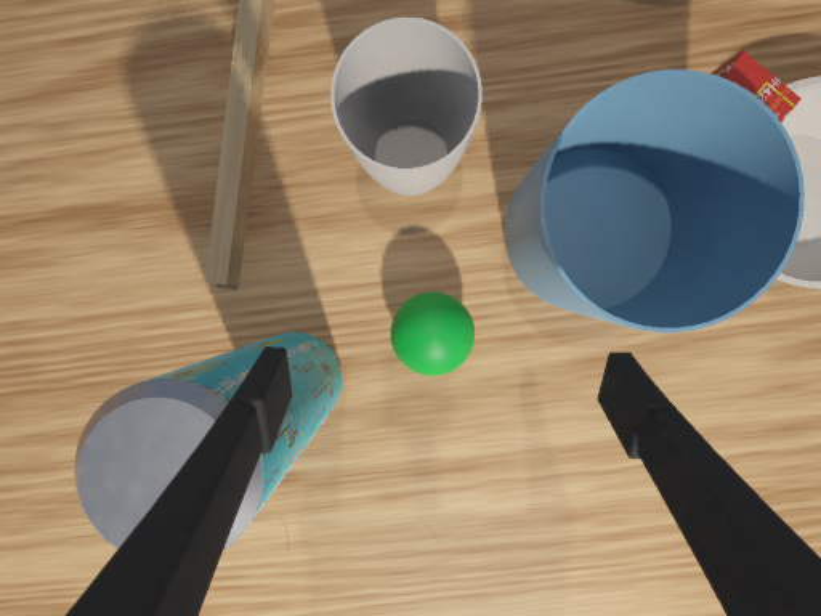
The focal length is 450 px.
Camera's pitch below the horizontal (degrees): 87 deg
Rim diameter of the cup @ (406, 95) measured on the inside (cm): 5.3 cm
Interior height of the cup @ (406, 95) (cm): 7.9 cm
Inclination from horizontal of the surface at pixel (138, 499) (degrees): 0 deg
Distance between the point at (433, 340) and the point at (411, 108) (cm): 12.1 cm
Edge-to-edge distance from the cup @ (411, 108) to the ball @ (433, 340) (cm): 4.9 cm
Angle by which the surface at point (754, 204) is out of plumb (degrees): 1 deg
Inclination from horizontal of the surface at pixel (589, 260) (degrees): 0 deg
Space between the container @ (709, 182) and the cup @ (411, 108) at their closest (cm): 2.9 cm
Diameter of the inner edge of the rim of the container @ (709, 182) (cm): 9.0 cm
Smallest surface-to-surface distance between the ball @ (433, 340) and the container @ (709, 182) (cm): 3.3 cm
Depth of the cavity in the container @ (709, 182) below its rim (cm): 7.9 cm
